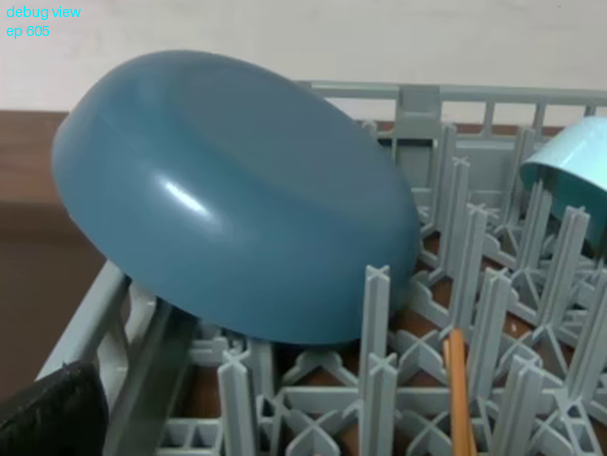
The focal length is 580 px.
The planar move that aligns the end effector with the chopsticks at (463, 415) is 0.04 meters to the right and 0.13 meters down.
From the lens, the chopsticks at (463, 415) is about 0.26 meters away.
